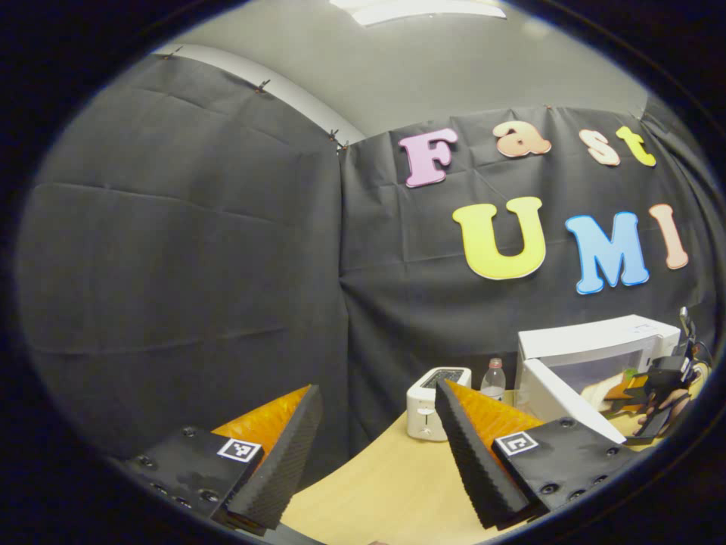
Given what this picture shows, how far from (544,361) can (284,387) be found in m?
0.74

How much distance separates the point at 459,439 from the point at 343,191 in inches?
50.28

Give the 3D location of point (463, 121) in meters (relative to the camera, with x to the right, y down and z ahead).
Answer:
(0.511, -0.903, 0.952)

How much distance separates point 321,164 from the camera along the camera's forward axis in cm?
111.0

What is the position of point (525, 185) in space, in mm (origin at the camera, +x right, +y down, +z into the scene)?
(656, -405, 761)

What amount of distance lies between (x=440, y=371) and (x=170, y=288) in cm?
79.6

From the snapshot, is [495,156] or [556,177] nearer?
[556,177]

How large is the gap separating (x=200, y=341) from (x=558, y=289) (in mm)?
1130

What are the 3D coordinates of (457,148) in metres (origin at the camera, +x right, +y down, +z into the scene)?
(0.443, -0.672, 0.947)

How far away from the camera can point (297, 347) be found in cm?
76.9

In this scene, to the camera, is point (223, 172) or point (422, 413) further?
point (223, 172)

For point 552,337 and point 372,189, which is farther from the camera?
point 372,189

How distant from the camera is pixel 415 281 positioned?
92.5cm

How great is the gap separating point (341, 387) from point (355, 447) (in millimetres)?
444

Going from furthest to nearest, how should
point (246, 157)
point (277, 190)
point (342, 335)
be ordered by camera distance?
point (342, 335), point (277, 190), point (246, 157)

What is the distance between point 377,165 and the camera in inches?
45.30

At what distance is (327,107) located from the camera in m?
2.06

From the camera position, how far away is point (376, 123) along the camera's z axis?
7.632 ft

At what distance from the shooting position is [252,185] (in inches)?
28.99

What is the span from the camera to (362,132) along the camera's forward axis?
2538mm

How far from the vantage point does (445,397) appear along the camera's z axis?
0.12 meters

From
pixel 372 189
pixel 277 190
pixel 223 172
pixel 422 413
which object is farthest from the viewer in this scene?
pixel 372 189

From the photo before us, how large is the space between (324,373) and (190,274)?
2.019 feet
